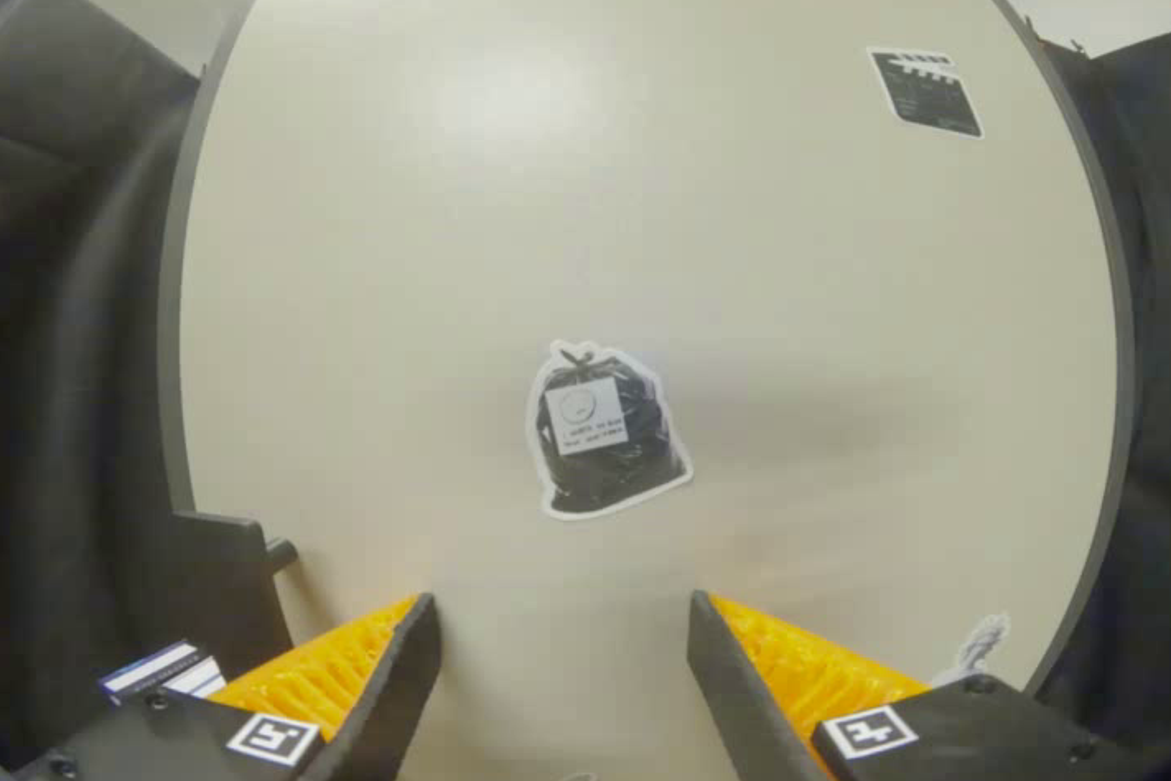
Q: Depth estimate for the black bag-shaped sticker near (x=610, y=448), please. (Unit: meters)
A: I'd estimate 0.147 meters.
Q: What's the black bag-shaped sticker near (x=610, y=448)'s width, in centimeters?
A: About 3.8 centimeters.
